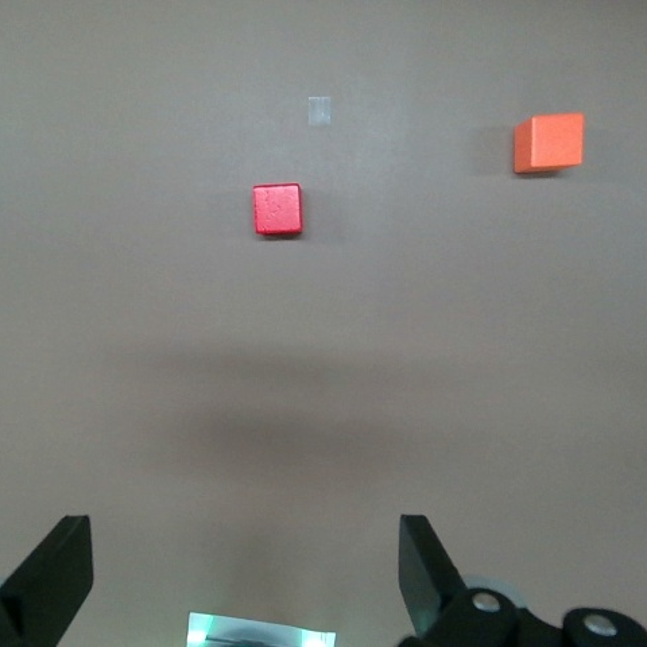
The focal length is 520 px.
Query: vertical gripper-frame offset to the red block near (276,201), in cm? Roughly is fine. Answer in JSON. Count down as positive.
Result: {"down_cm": -16}
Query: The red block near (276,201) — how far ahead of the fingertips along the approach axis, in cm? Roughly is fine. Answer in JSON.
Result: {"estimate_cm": 39}
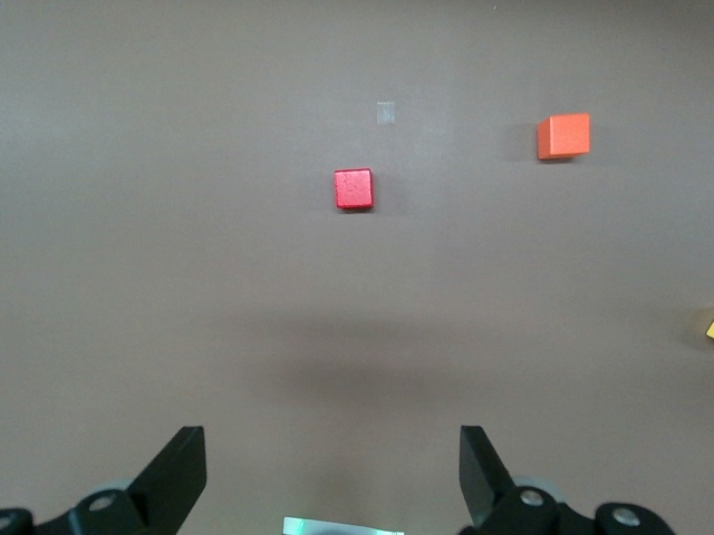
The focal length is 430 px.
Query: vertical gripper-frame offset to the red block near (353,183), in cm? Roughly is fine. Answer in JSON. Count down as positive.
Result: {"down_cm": -14}
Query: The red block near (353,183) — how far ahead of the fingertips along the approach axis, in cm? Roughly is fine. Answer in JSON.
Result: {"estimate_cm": 42}
